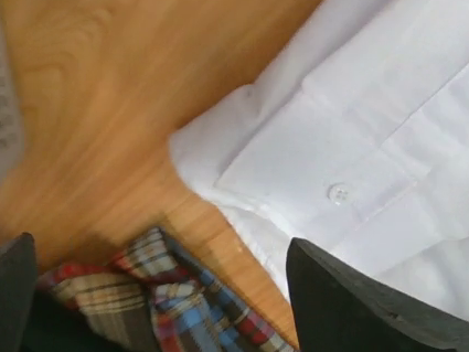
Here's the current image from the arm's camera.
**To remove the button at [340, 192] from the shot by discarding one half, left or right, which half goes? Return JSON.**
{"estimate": "right"}

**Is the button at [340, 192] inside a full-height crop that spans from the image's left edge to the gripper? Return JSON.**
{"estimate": "no"}

